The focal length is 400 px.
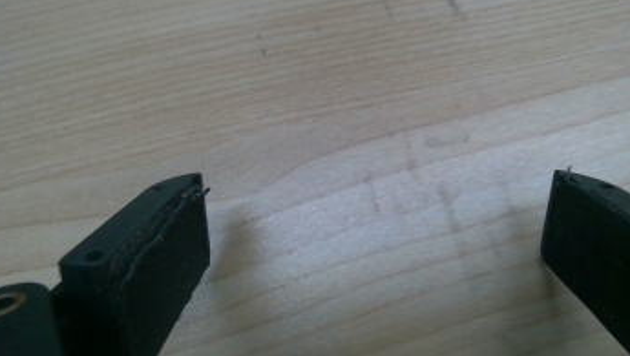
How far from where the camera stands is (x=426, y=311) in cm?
10.0

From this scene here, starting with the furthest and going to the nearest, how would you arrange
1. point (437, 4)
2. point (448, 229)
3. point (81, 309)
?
point (437, 4) → point (448, 229) → point (81, 309)

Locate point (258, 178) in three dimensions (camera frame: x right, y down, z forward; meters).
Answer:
(-0.016, 0.000, 0.117)

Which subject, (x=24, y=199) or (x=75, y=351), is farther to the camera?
(x=24, y=199)

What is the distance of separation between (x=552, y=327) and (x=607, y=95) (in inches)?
2.72

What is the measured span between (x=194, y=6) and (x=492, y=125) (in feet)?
0.350

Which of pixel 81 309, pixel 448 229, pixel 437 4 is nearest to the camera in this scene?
pixel 81 309

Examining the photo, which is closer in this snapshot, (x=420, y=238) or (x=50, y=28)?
(x=420, y=238)

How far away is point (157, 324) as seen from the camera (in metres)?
0.073

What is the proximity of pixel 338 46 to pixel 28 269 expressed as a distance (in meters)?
0.113

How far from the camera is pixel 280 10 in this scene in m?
0.134

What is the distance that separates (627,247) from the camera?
0.066 meters

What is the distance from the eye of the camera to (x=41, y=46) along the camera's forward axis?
0.140m

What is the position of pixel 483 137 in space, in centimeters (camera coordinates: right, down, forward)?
(4.9, -1.2, 11.2)

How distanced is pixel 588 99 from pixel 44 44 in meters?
0.178

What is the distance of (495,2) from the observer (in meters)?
0.125

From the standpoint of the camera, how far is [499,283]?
0.100 metres

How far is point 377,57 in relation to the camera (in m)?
0.124

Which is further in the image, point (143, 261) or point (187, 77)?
point (187, 77)

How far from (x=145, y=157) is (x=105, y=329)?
0.227 ft

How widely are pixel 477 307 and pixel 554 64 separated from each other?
0.077 m

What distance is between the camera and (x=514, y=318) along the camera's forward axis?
9.7 cm

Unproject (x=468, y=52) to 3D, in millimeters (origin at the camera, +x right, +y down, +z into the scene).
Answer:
(48, -40, 121)
